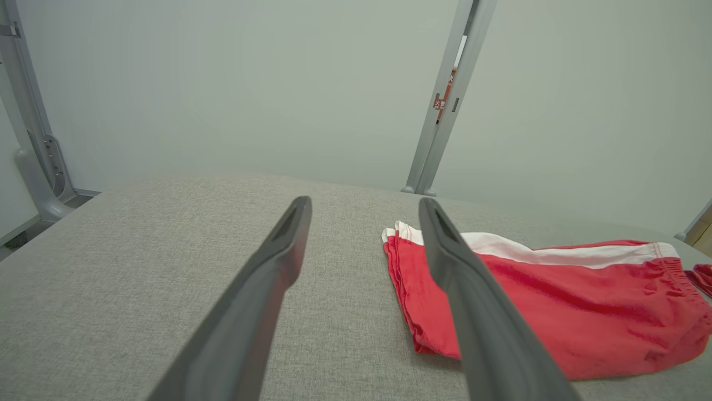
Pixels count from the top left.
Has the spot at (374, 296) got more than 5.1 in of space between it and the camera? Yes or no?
yes
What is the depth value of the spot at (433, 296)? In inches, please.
9.9
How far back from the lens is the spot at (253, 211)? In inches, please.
13.1
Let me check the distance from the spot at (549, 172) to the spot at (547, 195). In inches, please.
2.9
